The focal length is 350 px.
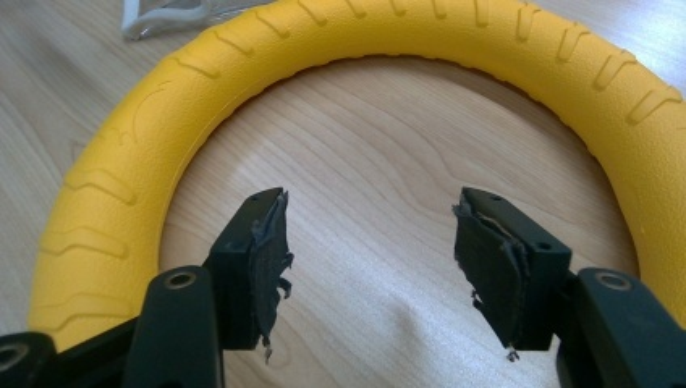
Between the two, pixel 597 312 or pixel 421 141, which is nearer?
pixel 597 312

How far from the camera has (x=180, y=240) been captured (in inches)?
6.69

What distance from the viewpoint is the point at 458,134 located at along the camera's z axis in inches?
7.87

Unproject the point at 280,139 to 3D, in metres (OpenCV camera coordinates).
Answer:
(-0.035, -0.031, 0.200)

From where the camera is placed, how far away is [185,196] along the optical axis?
18.2 cm

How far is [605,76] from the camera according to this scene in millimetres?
174

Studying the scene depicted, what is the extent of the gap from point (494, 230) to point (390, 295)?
85mm

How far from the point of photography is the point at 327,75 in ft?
0.742

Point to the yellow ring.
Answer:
[130,162]

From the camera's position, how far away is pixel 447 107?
0.211 metres

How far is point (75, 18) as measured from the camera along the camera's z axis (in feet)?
0.878

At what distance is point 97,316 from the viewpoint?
4.52 inches

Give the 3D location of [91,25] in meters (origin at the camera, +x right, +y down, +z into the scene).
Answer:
(-0.189, -0.127, 0.263)

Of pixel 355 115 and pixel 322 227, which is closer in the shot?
pixel 322 227

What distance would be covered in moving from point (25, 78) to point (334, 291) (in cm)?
25.0

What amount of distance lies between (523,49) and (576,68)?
0.029 meters

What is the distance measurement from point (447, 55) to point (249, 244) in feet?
0.638

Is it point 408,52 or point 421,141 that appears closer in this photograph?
point 421,141
